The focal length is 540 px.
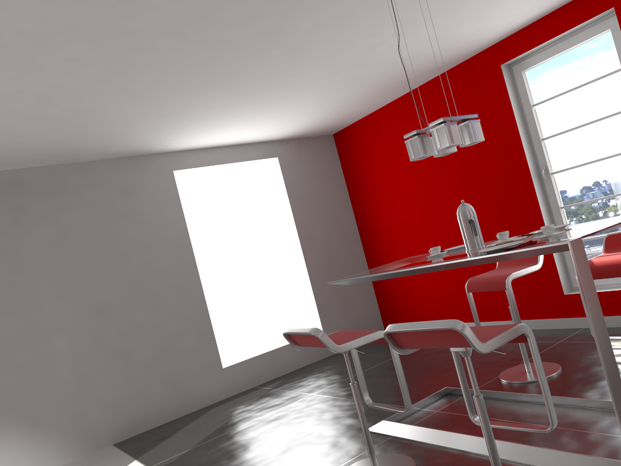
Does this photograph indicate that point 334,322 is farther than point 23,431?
Yes

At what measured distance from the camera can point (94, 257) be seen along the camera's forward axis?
5.02m

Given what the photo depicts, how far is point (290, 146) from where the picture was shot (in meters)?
6.45

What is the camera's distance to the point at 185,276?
5.46 meters

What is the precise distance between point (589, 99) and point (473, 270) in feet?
6.32

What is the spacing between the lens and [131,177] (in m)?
5.34

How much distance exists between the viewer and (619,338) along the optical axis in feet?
10.1

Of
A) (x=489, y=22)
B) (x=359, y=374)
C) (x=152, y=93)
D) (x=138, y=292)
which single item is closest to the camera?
(x=359, y=374)

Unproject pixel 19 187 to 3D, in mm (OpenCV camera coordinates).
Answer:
(-2585, -401, 4771)

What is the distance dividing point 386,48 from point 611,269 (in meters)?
2.28

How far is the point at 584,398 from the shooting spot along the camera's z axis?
2987 millimetres

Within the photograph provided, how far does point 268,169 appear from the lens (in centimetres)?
655

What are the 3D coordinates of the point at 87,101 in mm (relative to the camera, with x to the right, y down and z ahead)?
(-1527, -897, 3674)

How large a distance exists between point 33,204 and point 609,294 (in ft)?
16.4

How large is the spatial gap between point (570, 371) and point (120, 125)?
3816 millimetres

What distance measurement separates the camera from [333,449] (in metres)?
3.34

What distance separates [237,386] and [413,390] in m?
2.16

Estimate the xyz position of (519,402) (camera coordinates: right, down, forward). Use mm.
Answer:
(1285, 1043, 3308)

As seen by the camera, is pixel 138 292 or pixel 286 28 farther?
pixel 138 292

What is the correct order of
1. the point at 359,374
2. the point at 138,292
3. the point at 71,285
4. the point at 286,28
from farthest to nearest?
the point at 138,292, the point at 71,285, the point at 286,28, the point at 359,374

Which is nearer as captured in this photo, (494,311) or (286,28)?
(286,28)

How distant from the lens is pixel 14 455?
4410mm

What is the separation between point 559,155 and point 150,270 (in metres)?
3.91
